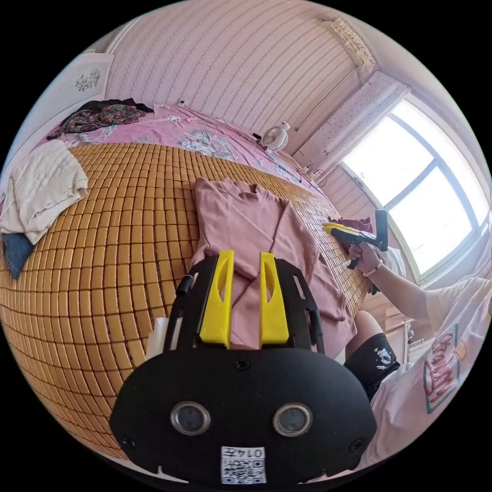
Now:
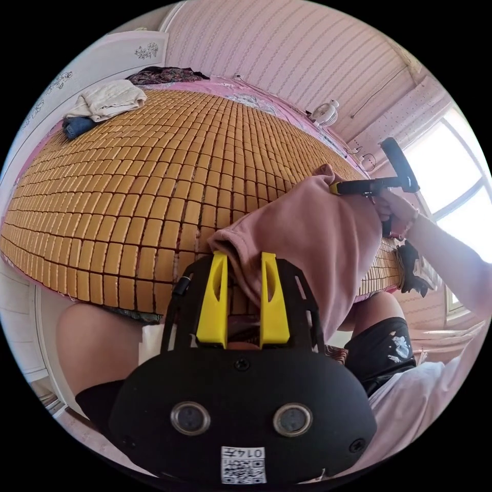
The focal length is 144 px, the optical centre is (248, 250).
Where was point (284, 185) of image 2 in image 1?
hidden
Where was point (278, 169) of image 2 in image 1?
hidden
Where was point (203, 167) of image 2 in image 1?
hidden
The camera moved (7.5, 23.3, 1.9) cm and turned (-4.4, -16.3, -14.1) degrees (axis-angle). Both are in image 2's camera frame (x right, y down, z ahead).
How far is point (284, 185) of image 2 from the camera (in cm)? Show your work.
In image 1: hidden, so can't triangulate
Depth by eye ≈ 29.6 cm
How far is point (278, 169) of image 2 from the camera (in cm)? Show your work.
In image 1: hidden, so can't triangulate
Depth by eye ≈ 31.3 cm
